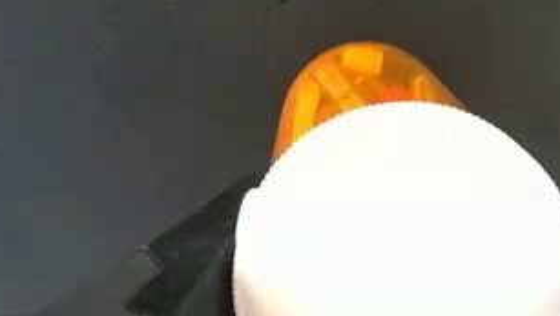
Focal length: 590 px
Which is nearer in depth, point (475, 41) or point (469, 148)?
point (469, 148)
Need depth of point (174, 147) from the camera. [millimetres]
147 mm
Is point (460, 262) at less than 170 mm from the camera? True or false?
true
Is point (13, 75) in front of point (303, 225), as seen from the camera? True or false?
false
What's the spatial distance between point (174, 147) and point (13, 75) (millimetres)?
40 mm
